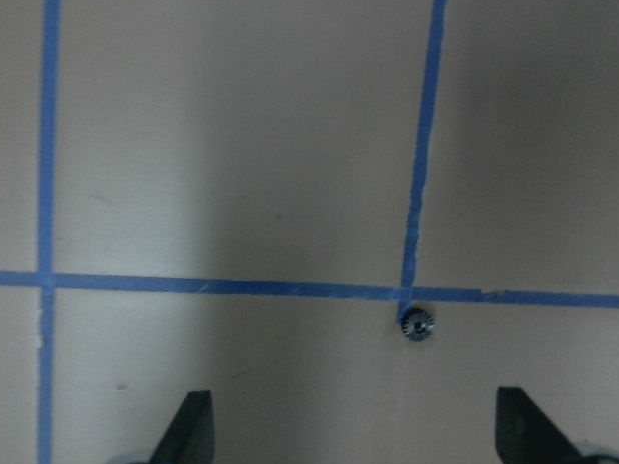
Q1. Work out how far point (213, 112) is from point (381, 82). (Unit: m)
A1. 0.112

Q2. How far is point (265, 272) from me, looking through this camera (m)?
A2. 0.319

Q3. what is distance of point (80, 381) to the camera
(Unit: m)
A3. 0.320

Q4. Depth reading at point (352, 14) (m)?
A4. 0.300

